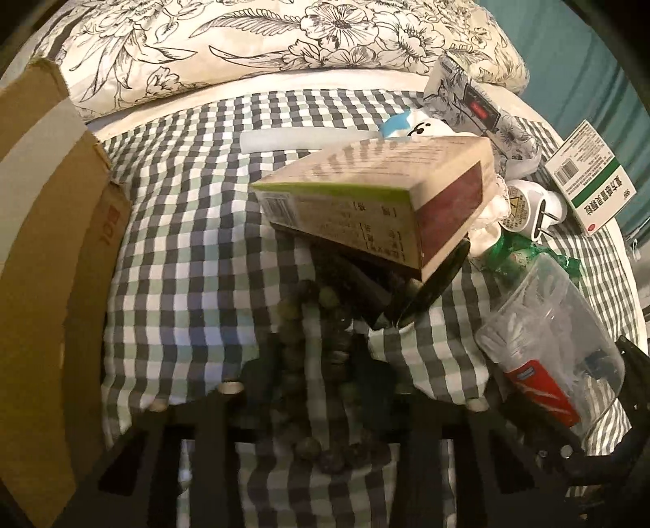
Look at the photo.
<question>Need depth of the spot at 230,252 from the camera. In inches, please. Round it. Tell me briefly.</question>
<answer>From the viewpoint of this photo, the spot at 230,252 is 6 inches away.</answer>
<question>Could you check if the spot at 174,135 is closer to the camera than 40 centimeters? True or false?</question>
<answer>True</answer>
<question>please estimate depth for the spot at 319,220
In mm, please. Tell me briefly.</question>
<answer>Along the camera's viewing axis, the spot at 319,220 is 95 millimeters out.</answer>
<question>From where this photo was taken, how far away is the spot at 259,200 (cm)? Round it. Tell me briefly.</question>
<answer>From the lens, the spot at 259,200 is about 13 centimeters away.</answer>
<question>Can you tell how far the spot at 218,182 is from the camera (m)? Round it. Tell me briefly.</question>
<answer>The spot at 218,182 appears at a camera distance of 0.16 meters.</answer>
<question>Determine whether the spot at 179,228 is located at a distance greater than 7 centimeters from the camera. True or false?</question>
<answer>True</answer>
